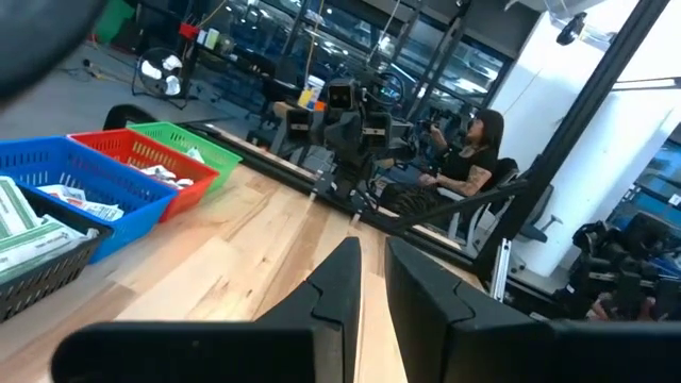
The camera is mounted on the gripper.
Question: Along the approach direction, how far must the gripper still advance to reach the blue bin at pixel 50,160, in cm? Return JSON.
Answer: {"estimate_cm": 27.6}

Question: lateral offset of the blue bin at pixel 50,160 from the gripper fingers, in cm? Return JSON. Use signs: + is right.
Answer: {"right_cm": -34.0}

